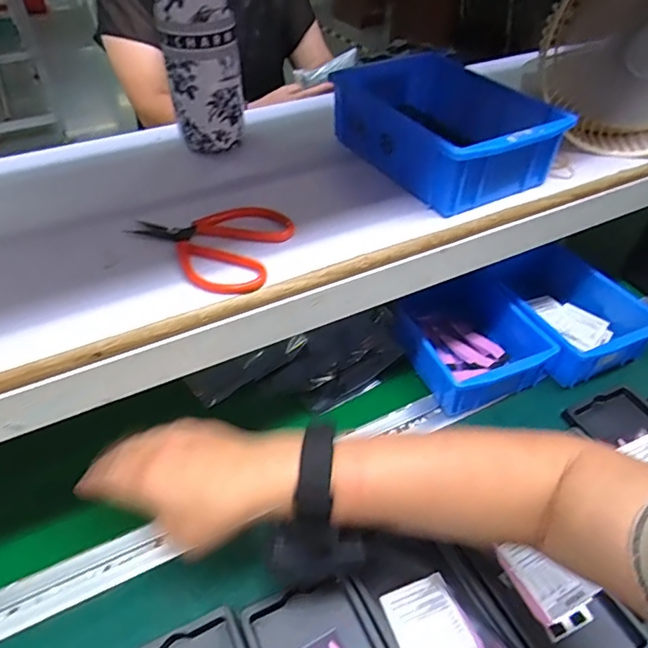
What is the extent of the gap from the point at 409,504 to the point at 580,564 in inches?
4.56

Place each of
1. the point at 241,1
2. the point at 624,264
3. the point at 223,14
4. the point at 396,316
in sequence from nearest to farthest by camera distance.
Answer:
the point at 223,14, the point at 396,316, the point at 624,264, the point at 241,1

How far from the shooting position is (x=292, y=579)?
0.429 metres

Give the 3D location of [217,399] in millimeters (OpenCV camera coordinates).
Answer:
(-119, 84, 584)

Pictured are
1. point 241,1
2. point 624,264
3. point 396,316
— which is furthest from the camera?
point 241,1

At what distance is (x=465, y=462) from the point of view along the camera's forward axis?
34.8 cm

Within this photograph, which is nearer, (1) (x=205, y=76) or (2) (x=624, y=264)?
(1) (x=205, y=76)

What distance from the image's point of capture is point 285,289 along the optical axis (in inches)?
15.08

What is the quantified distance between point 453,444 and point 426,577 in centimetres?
15.7

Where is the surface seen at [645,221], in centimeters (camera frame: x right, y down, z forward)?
(42.7, -13.6, 69.6)

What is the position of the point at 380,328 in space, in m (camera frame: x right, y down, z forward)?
(0.067, 0.005, 0.625)

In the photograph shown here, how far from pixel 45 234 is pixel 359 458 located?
304mm

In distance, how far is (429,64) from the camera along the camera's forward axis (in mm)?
542

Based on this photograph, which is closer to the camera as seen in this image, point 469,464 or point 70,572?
point 469,464

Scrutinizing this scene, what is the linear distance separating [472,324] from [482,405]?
11.5 centimetres

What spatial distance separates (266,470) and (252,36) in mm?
944

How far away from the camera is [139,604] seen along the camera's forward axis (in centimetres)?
43.7

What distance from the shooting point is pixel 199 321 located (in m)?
0.362

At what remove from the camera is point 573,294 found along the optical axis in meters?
0.688

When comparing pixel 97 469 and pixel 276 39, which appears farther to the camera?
pixel 276 39

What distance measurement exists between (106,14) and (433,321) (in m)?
0.798

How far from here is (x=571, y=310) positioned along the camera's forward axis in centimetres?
66.8

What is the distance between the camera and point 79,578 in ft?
1.487
